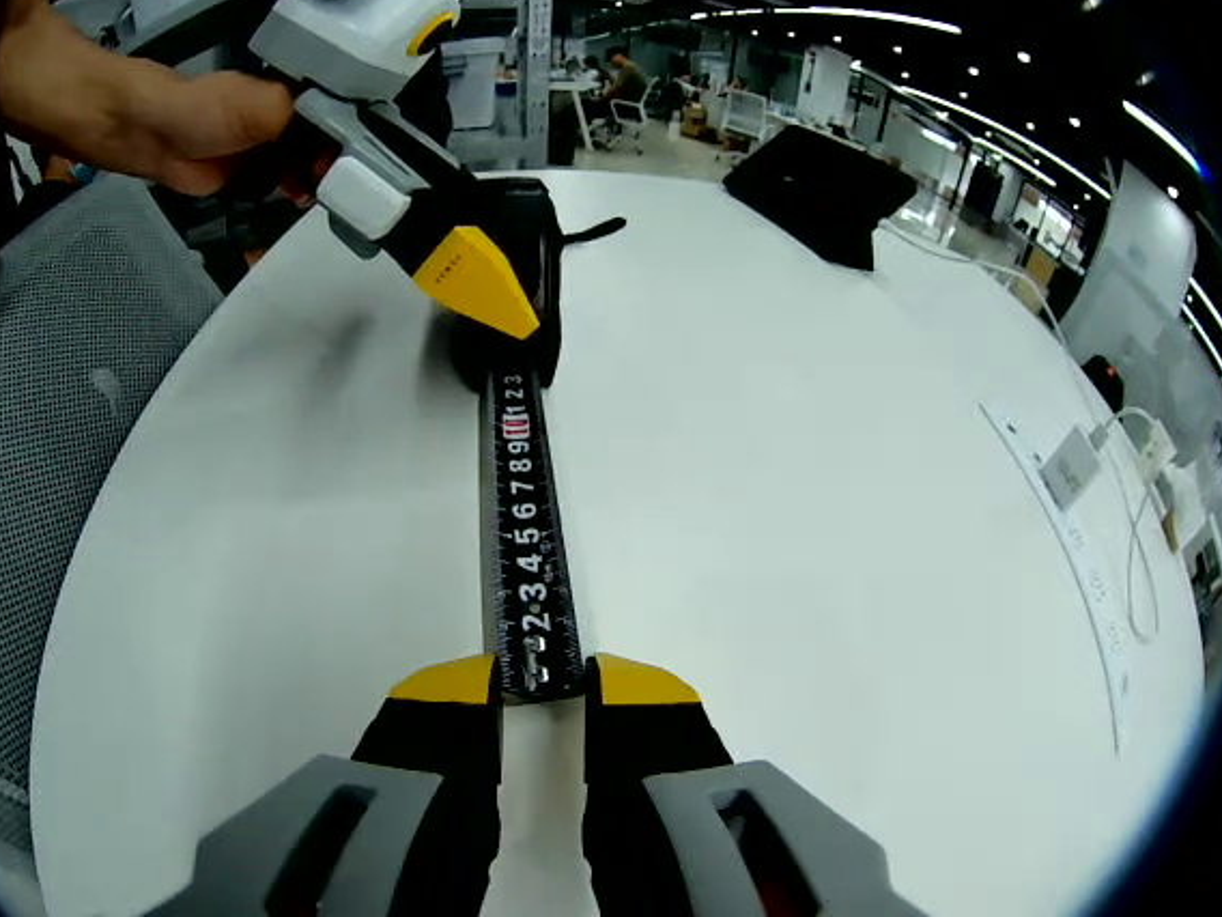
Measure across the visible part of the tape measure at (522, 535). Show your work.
True size: about 2.4 cm
Endpoints: (483, 542), (560, 529)
Size in the image = sqrt((560 - 483)^2 + (542 - 529)^2) = 78 px
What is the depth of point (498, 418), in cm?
17.4
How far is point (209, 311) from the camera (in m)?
0.284
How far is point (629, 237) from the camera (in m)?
0.355
